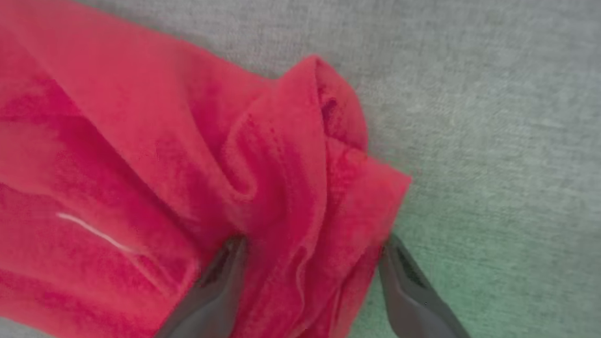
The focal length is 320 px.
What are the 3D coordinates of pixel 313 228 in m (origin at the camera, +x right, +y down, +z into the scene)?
(0.004, 0.017, 0.088)

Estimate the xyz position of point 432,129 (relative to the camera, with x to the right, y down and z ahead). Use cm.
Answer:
(3.8, -1.1, 9.3)

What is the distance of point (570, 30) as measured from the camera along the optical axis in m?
0.086

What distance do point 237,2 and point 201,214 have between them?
6.6 cm

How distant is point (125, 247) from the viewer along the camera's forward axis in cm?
10.3

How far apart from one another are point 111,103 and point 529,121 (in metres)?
0.120

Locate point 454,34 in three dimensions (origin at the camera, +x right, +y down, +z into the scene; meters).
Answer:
(0.044, -0.038, 0.091)

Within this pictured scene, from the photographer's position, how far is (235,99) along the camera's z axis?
96 mm

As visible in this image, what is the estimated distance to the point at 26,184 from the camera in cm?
10.6

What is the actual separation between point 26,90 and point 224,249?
0.090m

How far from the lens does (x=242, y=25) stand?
101mm

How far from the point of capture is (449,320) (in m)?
0.067

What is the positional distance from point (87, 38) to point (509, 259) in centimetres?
14.3

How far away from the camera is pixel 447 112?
0.302ft

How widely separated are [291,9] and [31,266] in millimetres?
130

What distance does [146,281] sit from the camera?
10.9 cm

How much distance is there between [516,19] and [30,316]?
0.641ft

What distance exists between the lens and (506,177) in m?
0.090
